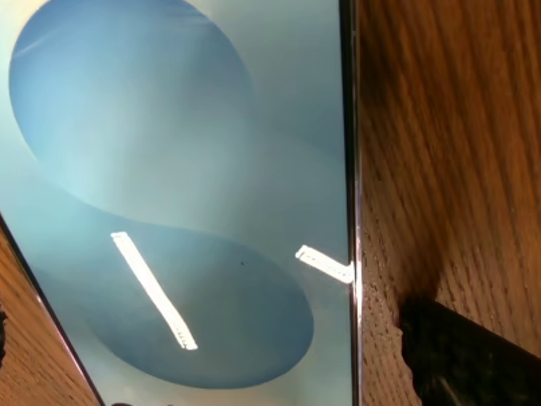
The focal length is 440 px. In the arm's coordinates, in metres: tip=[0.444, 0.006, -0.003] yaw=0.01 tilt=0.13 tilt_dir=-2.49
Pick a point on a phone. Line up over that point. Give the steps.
Phone: pixel (131, 50)
Going straight down, the gripper lands at: (209, 300)
Error right in the image ≈ -0.013 m
Error up in the image ≈ 0.057 m
Image right, in the arm's axes = (cos(yaw), sin(yaw)) = (cos(0.01), sin(0.01)) = (1.000, 0.010)
Image up, in the arm's axes = (-sin(yaw), cos(yaw)) = (-0.010, 1.000)
Move = error right · image right + error up · image up = -0.013 · (1.000, 0.010) + 0.057 · (-0.010, 1.000) = (-0.014, 0.057) m
Target = tip + move = (0.444, 0.006) + (-0.014, 0.057) = (0.430, 0.063) m
Distance to move = √((-0.014)² + 0.057²) = 0.059 m
Lined up to begin with (within 0.02 m)? 0.059 ≥ 0.02, so no
